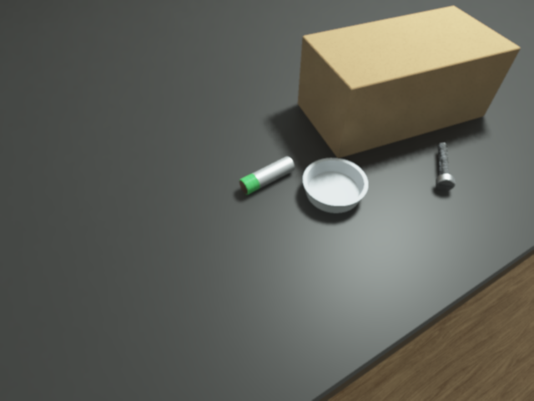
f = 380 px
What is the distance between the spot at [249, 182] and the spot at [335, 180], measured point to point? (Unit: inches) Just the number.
3.0
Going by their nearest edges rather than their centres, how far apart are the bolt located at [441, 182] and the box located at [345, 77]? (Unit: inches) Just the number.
1.0
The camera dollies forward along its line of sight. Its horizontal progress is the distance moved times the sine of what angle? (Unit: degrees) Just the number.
40
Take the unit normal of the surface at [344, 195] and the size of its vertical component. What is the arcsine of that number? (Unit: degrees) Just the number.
90
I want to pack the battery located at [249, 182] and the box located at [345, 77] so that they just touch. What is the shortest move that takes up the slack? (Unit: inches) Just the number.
1.8
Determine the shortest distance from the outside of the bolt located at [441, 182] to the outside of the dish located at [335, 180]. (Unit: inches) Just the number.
2.4
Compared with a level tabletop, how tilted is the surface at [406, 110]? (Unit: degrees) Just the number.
90
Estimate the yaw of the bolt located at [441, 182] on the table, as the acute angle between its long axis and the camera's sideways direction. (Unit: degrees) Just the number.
76
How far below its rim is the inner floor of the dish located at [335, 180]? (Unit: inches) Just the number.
0.4
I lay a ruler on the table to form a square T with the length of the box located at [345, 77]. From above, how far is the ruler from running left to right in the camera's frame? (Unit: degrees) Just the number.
68
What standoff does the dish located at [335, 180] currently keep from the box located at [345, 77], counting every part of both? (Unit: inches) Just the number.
0.6
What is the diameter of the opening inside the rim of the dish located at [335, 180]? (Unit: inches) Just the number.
1.9
